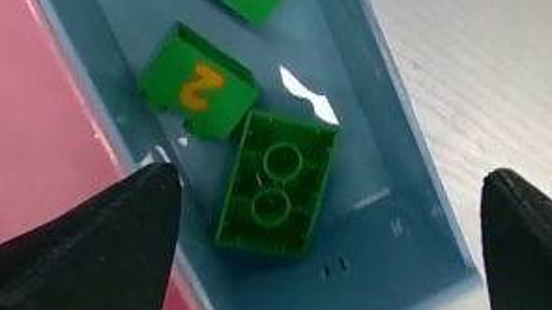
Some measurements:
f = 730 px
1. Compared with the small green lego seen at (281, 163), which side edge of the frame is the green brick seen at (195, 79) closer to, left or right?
left
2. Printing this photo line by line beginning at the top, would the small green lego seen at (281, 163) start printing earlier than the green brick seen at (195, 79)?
no
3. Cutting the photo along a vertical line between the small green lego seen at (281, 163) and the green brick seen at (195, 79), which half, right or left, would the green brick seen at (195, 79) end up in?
left
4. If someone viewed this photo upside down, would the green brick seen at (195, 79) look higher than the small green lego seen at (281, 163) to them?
no
